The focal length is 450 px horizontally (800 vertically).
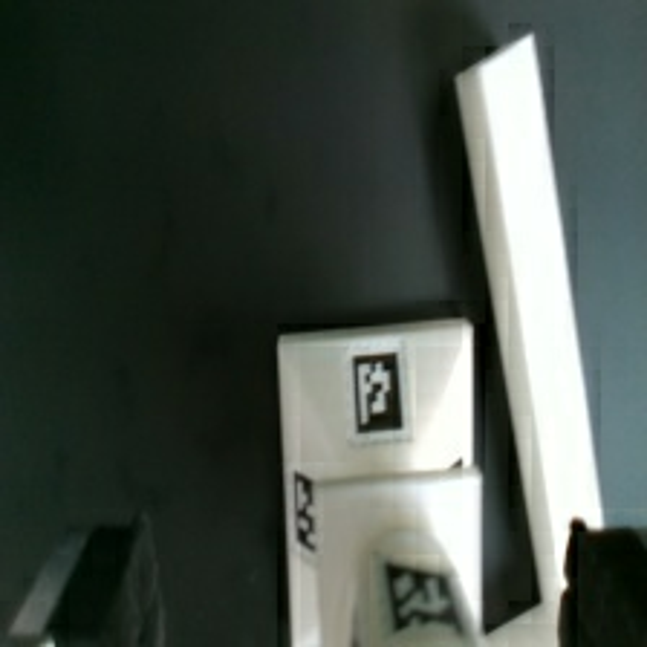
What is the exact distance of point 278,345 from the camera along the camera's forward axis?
206 millimetres

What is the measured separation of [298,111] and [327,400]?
7.2cm

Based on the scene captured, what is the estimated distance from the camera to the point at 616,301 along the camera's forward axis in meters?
0.212

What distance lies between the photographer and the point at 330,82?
197mm

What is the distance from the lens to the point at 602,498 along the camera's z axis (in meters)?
0.224

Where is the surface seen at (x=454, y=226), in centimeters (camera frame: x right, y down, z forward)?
(5.7, -2.3, 20.6)

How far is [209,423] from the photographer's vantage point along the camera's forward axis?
21.5 cm

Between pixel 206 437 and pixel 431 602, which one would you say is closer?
pixel 431 602

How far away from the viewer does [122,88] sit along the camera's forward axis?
0.641 feet

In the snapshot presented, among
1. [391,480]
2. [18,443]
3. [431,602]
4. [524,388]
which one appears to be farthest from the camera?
[18,443]

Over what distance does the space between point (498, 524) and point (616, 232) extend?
0.093m

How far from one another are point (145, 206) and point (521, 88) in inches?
6.16

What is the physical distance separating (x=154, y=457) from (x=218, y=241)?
0.218 ft

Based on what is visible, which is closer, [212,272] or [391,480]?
[391,480]

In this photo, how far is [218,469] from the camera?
21.7 cm

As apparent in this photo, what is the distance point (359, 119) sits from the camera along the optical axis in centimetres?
19.9

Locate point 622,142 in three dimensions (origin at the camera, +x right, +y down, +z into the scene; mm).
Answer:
(131, -44, 203)

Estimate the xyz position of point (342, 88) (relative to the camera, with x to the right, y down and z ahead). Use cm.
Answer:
(0.6, -5.6, 19.7)

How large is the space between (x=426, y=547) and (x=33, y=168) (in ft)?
0.607

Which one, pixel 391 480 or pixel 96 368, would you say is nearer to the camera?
pixel 391 480

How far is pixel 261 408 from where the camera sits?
0.214 meters

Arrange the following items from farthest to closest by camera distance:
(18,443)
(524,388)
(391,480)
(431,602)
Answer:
(18,443) > (524,388) > (391,480) > (431,602)
